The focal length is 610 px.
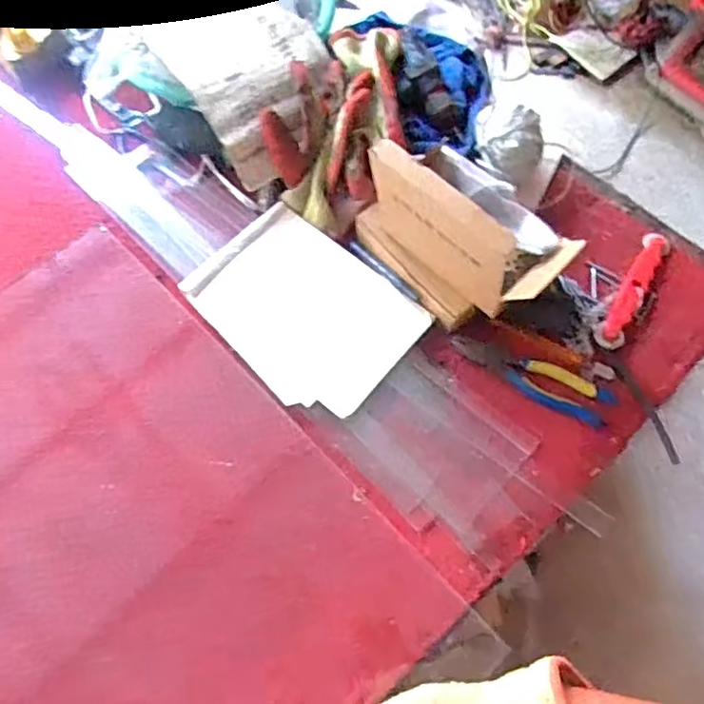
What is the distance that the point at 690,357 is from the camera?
751 mm

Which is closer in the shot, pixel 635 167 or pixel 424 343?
pixel 424 343

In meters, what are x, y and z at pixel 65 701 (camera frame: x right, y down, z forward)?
(-0.320, 0.391, 0.686)

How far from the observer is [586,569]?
1.416 meters

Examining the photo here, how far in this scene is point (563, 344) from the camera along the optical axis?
74.6 cm

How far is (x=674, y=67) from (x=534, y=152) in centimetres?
165.0

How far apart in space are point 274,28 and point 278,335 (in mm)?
416

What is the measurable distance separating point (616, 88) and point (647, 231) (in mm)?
1547

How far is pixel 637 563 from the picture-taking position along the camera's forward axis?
1419 mm

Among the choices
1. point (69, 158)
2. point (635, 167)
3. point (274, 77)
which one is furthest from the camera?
point (635, 167)

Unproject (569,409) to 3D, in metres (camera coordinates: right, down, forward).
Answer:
(0.252, 0.067, 0.711)

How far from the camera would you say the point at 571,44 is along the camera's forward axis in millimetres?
2236

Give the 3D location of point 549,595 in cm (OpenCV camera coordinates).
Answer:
(45.1, 55.5, 140.3)

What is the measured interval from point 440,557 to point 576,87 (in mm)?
1980

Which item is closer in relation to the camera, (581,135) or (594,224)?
(594,224)

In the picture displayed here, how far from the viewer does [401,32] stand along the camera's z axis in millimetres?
843

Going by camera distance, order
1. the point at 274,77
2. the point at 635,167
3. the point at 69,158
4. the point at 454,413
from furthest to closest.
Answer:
the point at 635,167 → the point at 69,158 → the point at 274,77 → the point at 454,413

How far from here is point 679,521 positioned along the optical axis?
4.834ft

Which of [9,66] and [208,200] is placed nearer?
[208,200]

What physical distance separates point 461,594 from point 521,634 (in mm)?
873

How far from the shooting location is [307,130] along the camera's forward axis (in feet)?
2.567

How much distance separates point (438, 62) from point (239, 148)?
307 millimetres

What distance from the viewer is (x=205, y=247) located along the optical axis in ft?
2.639
